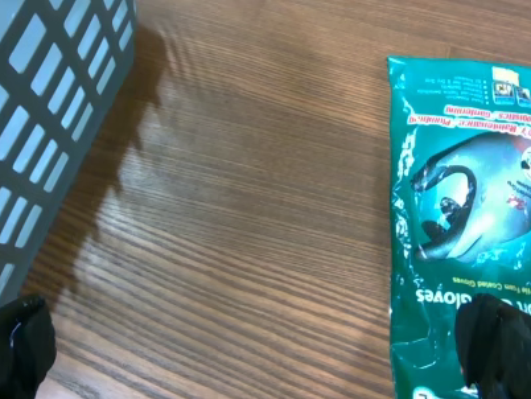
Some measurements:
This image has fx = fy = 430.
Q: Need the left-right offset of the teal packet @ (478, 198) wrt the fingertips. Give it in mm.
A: Right by 153mm.
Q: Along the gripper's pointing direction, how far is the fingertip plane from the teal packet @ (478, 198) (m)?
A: ~0.189m.
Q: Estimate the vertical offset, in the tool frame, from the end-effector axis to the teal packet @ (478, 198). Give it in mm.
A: Down by 81mm.
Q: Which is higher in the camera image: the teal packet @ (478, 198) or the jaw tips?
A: The teal packet @ (478, 198).
